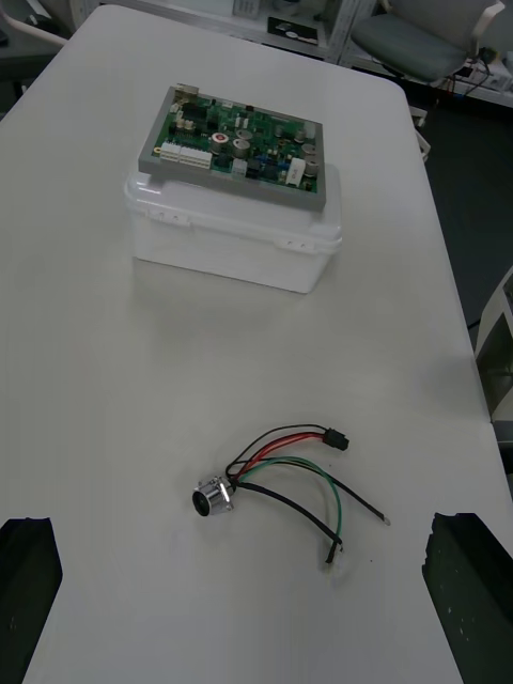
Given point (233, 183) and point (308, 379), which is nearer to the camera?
point (233, 183)

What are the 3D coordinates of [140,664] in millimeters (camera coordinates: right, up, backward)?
(-83, -240, -307)

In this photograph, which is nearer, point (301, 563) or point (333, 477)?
point (301, 563)

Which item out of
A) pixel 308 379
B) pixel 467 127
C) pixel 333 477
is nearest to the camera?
pixel 333 477

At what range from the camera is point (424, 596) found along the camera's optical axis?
1.225 ft

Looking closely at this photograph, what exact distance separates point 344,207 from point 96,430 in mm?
516

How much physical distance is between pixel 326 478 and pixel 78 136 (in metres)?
0.617

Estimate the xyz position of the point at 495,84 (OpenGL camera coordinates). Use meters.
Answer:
(1.591, 1.680, -2.721)

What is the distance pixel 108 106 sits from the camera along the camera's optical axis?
71.3 centimetres

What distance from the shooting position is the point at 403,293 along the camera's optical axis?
600 mm

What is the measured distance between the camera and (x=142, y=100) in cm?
74.4

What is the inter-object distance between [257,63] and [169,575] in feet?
3.325

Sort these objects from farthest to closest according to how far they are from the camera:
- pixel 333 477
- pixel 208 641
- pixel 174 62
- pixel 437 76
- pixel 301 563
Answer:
pixel 437 76 → pixel 174 62 → pixel 333 477 → pixel 301 563 → pixel 208 641

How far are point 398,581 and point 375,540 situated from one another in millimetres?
38

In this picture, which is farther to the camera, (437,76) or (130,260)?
(437,76)

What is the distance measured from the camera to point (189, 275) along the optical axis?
532mm

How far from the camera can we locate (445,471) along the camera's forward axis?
1.476ft

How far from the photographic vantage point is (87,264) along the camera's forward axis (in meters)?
0.512

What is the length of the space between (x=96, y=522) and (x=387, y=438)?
0.302 meters

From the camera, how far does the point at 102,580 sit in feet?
1.086

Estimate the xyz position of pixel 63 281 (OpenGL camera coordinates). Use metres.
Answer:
(-0.222, 0.069, -0.491)

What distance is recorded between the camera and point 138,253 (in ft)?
1.695

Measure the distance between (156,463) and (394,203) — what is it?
0.595 meters
